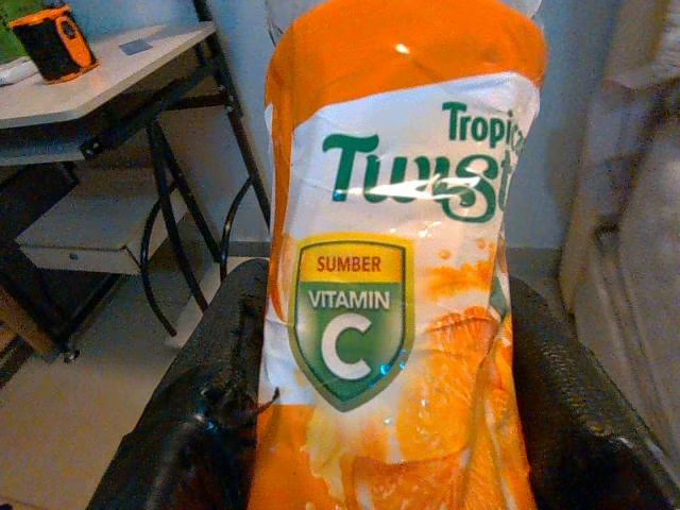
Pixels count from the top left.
**How wide is the label at pixel [353, 296] where the fingers would close on it?**
1.7 cm

**Need the label at pixel [353, 296]'s length.**
2.4 cm

**The label at pixel [353, 296] is how far from the camera?**
6.0 cm

